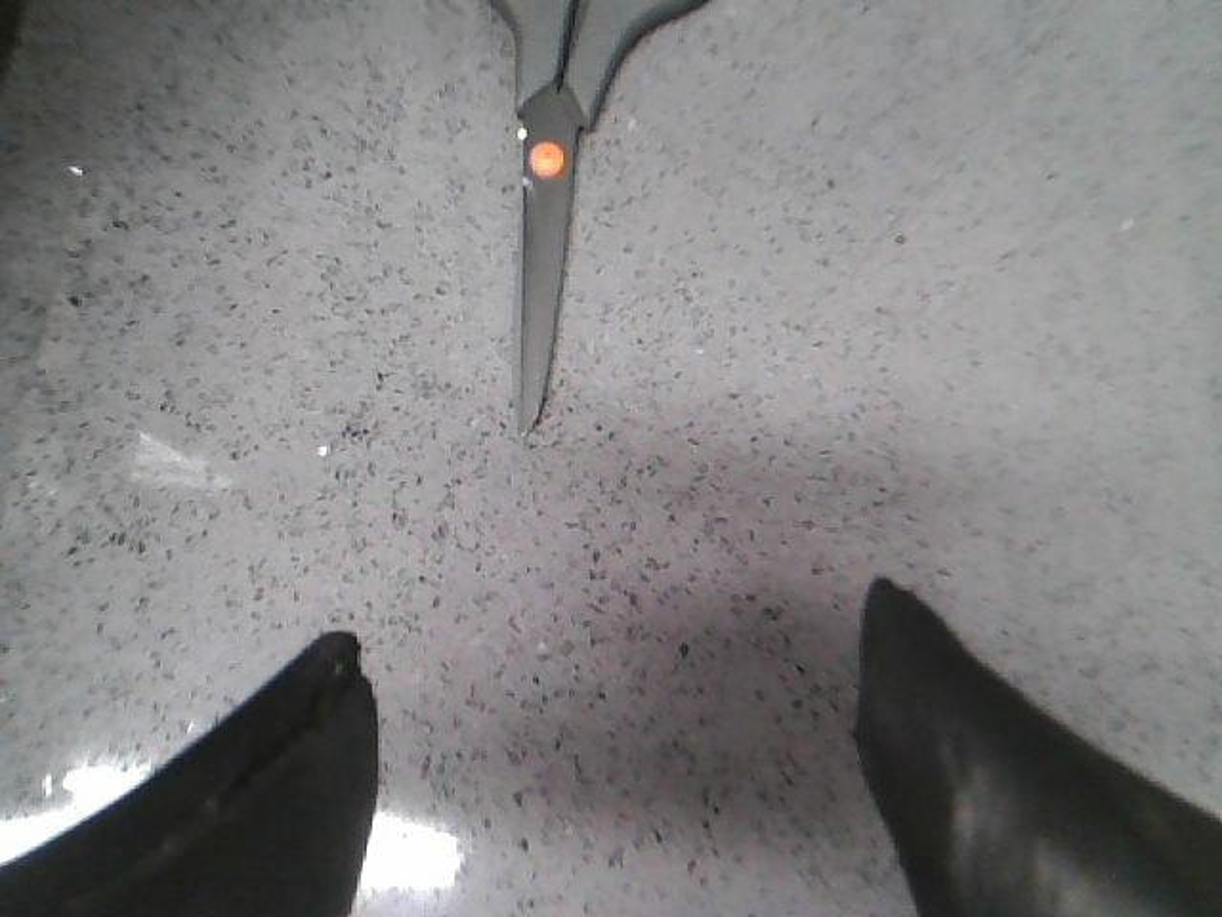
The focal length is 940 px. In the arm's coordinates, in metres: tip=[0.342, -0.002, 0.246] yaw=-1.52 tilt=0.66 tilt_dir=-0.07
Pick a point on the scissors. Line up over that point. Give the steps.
Scissors: at (575, 42)
Going straight down, the gripper lands at: (582, 711)
Gap right in the picture ≈ -0.001 m
Gap up in the picture ≈ 0.192 m
Picture right, in the arm's axes = (cos(yaw), sin(yaw)) = (cos(-1.52), sin(-1.52)) = (0.051, -0.999)
Picture up, in the arm's axes = (-sin(yaw), cos(yaw)) = (0.999, 0.051)
Move = gap right * picture right + gap up * picture up = -0.001 * (0.051, -0.999) + 0.192 * (0.999, 0.051) = (0.192, 0.011) m
Target = tip + move = (0.342, -0.002) + (0.192, 0.011) = (0.534, 0.009) m
Distance to move = sqrt(0.192^2 + 0.011^2) = 0.192 m
Lined up to begin with (within 0.02 m)? 0.192 >= 0.02, so no
